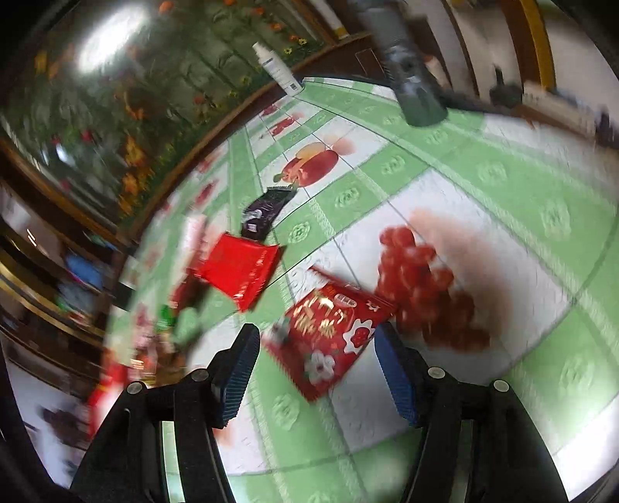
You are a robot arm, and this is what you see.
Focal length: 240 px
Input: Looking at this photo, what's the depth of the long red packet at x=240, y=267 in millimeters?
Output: 202
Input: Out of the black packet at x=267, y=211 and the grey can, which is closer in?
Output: grey can
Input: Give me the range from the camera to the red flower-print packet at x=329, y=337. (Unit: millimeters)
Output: 131
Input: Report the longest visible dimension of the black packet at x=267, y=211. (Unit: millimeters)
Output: 64
